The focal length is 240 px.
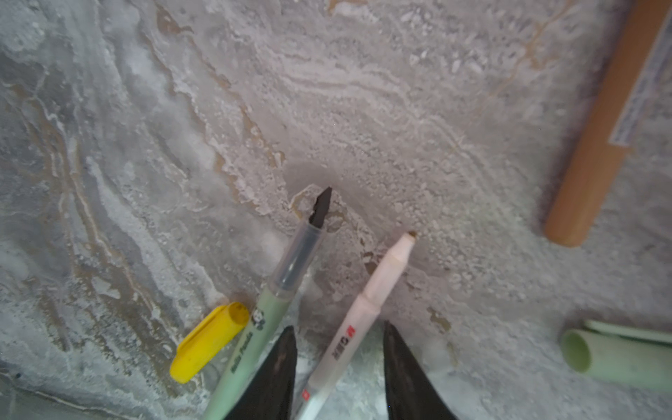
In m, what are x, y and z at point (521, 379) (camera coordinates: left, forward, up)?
(-0.072, 0.093, -0.065)

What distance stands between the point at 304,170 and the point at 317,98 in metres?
0.025

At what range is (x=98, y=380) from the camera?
0.126 m

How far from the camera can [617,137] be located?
67 mm

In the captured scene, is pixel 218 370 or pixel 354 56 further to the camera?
pixel 218 370

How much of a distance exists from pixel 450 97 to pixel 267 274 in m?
0.094

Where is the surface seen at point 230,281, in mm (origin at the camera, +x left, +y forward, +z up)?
(48, 104, -32)

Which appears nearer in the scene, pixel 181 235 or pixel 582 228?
pixel 582 228

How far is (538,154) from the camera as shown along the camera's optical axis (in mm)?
78

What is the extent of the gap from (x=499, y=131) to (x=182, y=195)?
0.405 feet

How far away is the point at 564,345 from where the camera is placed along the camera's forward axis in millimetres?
86

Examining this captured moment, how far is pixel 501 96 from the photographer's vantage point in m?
0.077

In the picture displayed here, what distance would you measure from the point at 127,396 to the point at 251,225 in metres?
0.120

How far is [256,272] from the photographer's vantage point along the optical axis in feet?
0.333

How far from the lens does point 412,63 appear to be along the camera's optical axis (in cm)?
7.9

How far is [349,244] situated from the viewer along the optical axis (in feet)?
0.306

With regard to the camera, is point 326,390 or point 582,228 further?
point 326,390

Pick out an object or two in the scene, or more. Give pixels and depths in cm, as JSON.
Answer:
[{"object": "pale green cap", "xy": [615, 358], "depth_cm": 7.7}]
